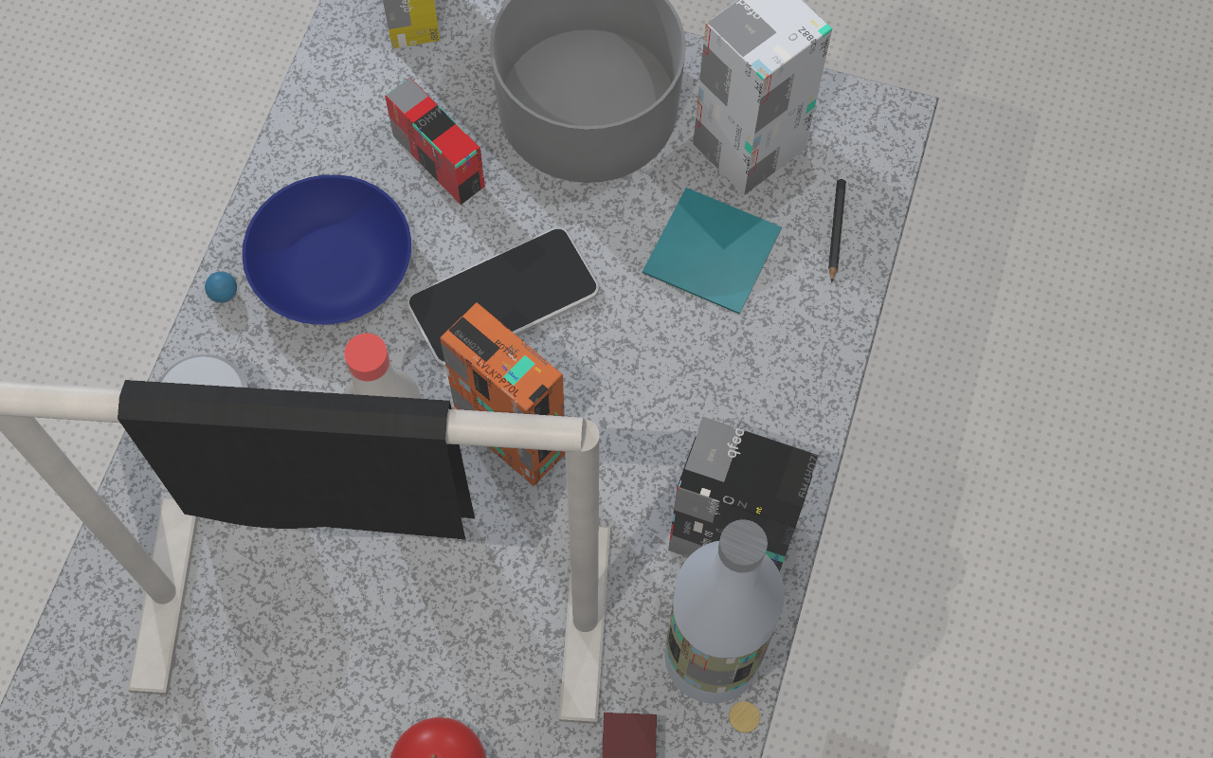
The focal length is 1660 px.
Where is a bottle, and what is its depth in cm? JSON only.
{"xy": [723, 615], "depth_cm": 111.8}
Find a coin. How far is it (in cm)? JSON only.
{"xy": [744, 716], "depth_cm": 130.4}
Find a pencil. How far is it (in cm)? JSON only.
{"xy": [837, 227], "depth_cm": 146.9}
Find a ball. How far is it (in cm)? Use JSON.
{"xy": [221, 287], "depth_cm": 142.2}
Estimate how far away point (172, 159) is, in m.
2.563
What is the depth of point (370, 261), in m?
1.457
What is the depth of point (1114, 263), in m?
2.503
